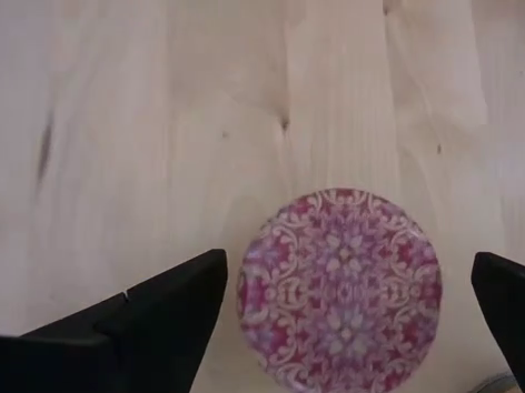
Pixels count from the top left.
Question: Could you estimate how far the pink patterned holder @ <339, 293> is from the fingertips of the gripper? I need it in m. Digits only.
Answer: 0.011

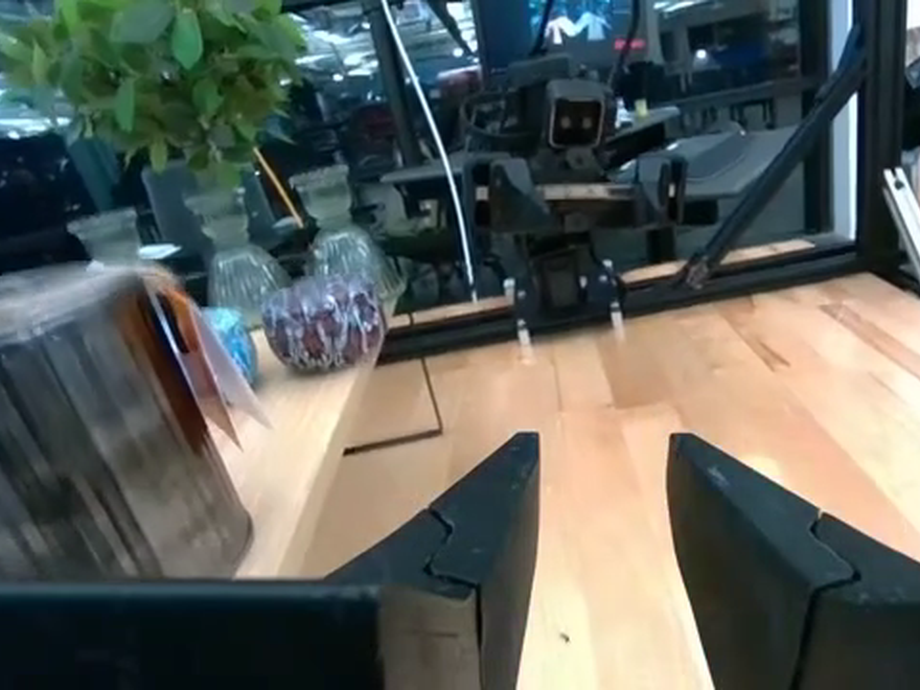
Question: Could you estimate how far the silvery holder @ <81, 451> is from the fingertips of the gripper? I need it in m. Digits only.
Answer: 0.128

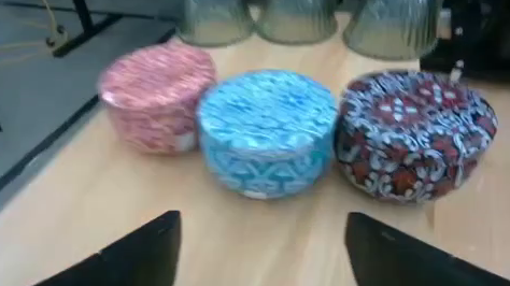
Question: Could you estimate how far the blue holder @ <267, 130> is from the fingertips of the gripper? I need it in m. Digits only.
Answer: 0.052

